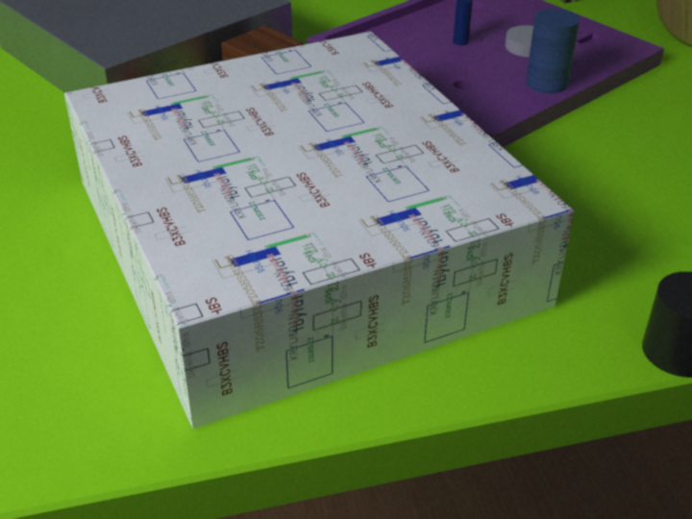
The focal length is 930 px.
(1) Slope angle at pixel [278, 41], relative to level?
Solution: about 0 deg
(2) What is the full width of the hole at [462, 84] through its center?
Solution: about 0.5 inches
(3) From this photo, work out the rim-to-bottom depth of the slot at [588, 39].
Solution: about 0.2 inches
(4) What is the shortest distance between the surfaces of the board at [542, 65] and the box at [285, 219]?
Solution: about 1.0 inches
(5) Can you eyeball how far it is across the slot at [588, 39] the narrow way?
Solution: about 0.3 inches
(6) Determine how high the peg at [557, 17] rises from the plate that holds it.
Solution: about 1.8 inches
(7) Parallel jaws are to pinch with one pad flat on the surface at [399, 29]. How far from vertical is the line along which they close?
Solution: about 0 deg
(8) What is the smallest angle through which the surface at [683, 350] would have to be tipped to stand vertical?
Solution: about 0 deg
